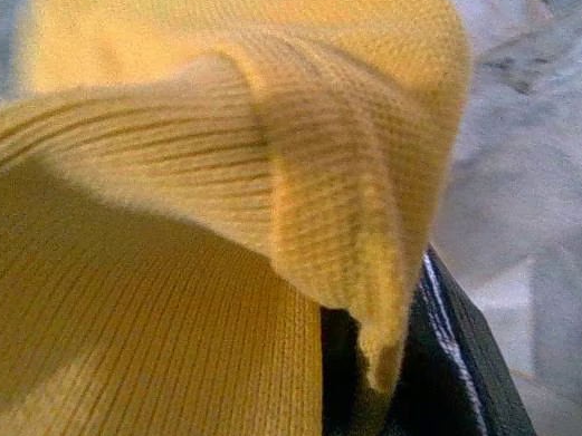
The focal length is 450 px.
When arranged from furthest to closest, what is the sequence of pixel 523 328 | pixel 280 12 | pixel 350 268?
pixel 523 328 > pixel 280 12 > pixel 350 268

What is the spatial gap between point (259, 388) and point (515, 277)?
74.5 cm

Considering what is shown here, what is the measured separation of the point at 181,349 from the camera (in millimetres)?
63

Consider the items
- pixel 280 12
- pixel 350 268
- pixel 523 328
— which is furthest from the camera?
pixel 523 328

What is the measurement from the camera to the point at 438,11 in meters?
0.069

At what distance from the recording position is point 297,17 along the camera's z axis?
79 millimetres

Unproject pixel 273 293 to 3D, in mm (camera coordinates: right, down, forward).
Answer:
(-3, 11, 67)

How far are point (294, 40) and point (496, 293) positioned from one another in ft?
2.418

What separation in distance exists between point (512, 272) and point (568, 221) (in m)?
0.128

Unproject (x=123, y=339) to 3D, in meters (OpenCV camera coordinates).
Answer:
(-0.023, 0.016, 0.062)

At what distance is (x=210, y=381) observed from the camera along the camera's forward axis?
62 mm

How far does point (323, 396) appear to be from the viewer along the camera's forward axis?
6.4 centimetres

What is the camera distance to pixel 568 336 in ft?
2.301

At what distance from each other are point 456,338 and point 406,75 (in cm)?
3.7

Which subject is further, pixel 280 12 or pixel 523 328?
pixel 523 328

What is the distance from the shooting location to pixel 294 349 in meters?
0.064

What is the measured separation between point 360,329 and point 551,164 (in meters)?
0.801

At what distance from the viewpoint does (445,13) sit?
0.068m

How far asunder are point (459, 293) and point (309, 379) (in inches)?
1.06

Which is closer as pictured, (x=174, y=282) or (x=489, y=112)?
(x=174, y=282)

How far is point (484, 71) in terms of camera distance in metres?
0.762

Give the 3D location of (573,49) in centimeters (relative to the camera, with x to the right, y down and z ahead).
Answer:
(50.2, -29.9, 78.1)

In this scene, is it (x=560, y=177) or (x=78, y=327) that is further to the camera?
(x=560, y=177)
